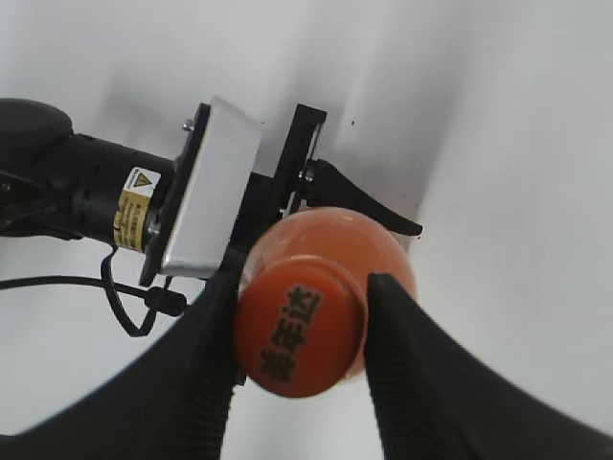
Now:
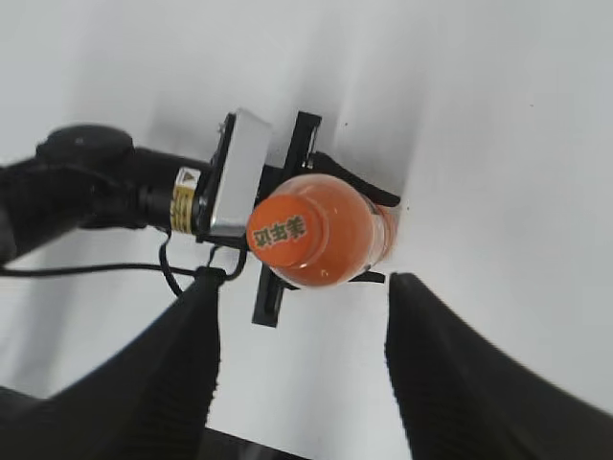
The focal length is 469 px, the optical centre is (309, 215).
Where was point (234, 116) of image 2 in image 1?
[208, 108]
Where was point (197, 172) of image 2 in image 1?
[156, 176]
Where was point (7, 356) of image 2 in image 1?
out of view
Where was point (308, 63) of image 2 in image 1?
[312, 39]
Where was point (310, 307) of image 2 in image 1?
hidden
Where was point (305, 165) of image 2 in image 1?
[302, 175]
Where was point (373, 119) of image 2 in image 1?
[387, 118]
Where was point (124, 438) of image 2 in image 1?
on the gripper
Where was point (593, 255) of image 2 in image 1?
out of view
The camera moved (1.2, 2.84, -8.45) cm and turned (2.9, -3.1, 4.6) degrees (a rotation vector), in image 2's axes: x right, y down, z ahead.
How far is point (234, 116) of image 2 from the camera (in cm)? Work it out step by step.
Match in image 1: (208, 108)
Lens distortion: small
Without the rotation = (208, 108) rotated by (-2.9, 3.1, -4.6) degrees = (228, 141)
Disparity in y = 141 - 116 = 25 px
Pixels from centre = 141 - 215 = -74 px
Depth = (focal length × move down - pixels from centre × move ahead) / disparity = (469 × 2.84 - (-74) × (-8.45)) / 25 = (1331.96 - 625.3) / 25 = 706.66 / 25 = 28.3 cm
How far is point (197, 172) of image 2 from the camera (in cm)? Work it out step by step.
Match in image 1: (156, 176)
Lens distortion: small
Without the rotation = (156, 176) rotated by (-2.9, 3.1, -4.6) degrees = (182, 211)
Disparity in y = 211 - 172 = 39 px
Pixels from centre = 211 - 215 = -4 px
Depth = (focal length × move down - pixels from centre × move ahead) / disparity = (469 × 2.84 - (-4) × (-8.45)) / 39 = (1331.96 - 33.8) / 39 = 1298.16 / 39 = 33.3 cm
